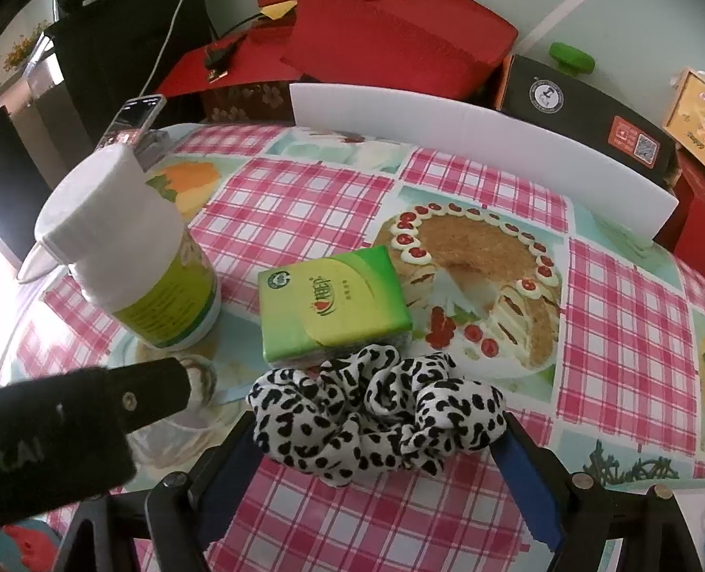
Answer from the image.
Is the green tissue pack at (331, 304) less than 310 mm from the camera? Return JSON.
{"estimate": true}

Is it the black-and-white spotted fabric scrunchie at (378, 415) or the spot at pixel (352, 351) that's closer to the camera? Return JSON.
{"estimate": "black-and-white spotted fabric scrunchie at (378, 415)"}

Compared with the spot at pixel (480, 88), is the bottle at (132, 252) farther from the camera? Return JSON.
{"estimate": false}

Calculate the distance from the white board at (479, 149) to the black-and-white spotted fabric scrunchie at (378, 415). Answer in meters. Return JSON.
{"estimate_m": 0.254}

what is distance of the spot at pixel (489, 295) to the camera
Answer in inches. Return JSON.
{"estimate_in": 6.3}

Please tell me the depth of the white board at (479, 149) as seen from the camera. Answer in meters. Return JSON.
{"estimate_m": 0.257}

